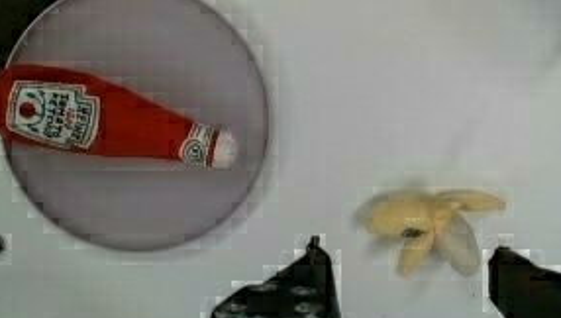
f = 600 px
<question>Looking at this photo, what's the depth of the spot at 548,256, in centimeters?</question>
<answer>58.5 cm</answer>
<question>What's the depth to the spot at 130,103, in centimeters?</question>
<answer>53.4 cm</answer>
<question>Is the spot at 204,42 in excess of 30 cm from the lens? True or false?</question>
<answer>true</answer>
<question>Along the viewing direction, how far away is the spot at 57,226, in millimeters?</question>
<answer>584 mm</answer>
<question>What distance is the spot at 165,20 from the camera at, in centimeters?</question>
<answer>58.1 cm</answer>
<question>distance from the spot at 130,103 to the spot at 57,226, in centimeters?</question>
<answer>14.8 cm</answer>
